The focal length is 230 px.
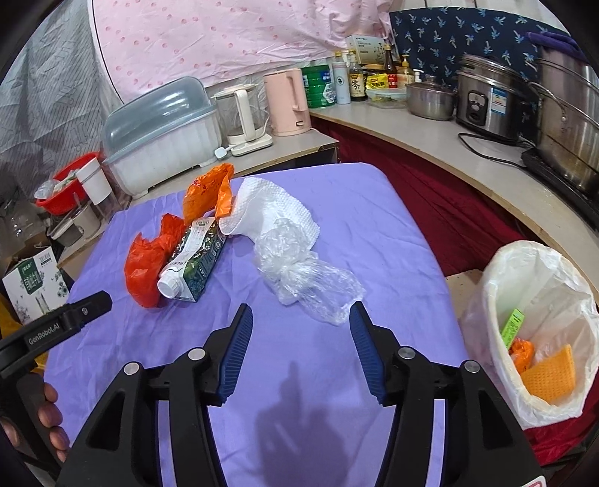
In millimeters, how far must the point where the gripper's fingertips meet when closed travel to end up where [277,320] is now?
120

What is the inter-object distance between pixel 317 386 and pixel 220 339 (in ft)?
0.461

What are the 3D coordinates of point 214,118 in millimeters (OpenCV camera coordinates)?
(-264, -406, 592)

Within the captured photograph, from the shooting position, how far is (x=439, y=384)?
2.44 inches

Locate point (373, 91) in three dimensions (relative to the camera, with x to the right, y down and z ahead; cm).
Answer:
(26.6, -58.4, 67.3)

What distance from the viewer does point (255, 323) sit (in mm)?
240

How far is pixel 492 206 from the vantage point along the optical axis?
31.9cm

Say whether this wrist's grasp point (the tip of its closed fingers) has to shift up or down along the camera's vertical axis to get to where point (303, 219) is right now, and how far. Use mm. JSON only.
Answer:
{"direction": "up", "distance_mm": 79}

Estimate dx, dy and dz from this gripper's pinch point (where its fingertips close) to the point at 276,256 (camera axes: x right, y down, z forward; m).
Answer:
(-0.026, -0.032, 0.104)

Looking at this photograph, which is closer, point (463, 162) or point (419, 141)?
point (463, 162)

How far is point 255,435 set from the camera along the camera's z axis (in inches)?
6.12

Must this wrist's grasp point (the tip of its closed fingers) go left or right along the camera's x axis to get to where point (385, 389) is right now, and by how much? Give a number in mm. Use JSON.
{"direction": "right", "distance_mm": 27}

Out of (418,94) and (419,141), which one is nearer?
(419,141)

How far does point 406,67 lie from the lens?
0.696m

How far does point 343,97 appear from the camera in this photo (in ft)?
2.600

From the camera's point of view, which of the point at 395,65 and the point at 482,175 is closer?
the point at 482,175

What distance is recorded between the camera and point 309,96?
764 mm

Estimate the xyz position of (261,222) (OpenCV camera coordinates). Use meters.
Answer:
(-0.054, -0.040, 0.317)

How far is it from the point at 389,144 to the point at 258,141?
15.65 inches

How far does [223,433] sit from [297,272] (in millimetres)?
178

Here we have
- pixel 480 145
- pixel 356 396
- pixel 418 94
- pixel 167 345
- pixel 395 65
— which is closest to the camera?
pixel 356 396

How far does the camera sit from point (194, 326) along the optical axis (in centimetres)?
24.2

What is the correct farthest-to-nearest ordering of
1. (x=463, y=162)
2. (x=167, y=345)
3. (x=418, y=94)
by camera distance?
(x=418, y=94)
(x=463, y=162)
(x=167, y=345)

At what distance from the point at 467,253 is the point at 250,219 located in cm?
54.9

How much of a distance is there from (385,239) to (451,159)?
0.880 feet

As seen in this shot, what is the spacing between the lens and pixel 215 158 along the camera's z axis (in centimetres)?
66.9

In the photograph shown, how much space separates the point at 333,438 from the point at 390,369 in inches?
5.55
